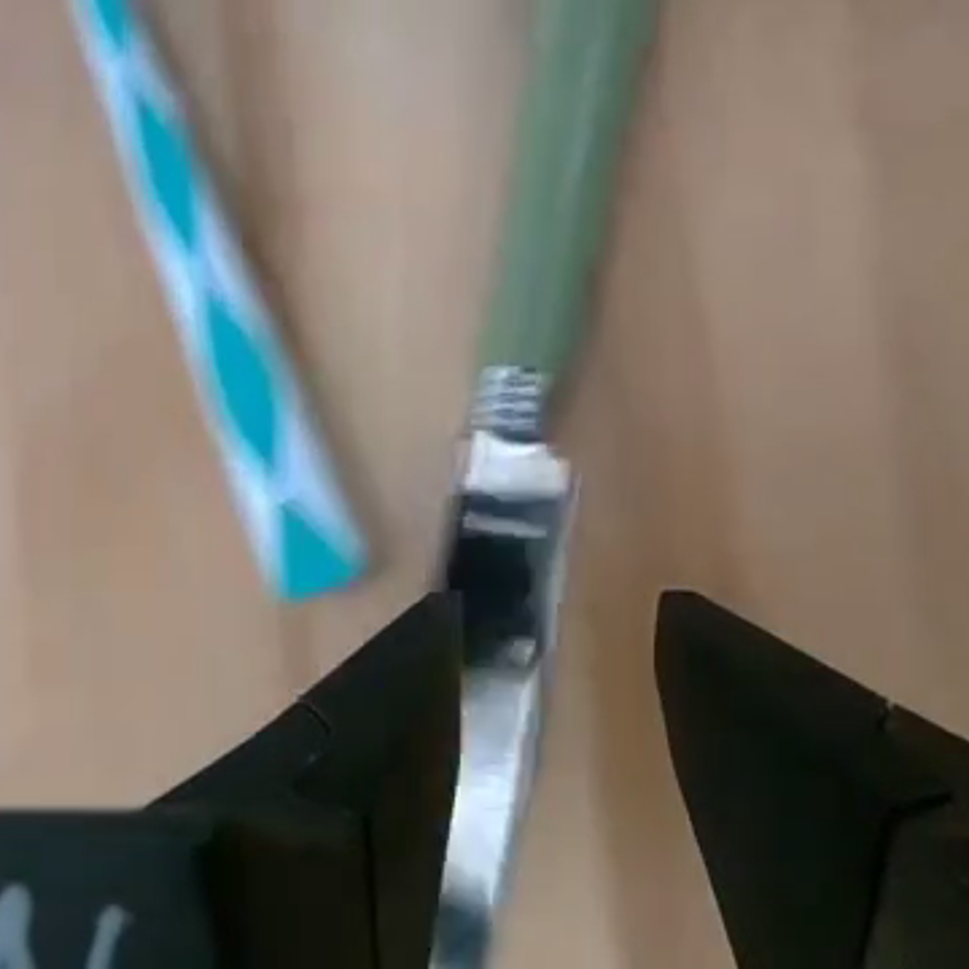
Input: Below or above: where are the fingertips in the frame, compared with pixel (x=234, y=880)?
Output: Above.
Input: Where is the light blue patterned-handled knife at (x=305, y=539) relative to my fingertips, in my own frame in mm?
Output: Left: 35 millimeters, then up: 7 millimeters, then forward: 18 millimeters.
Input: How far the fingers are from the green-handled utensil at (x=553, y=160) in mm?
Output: Around 69 millimeters.
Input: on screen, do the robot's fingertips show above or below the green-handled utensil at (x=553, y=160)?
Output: Below.
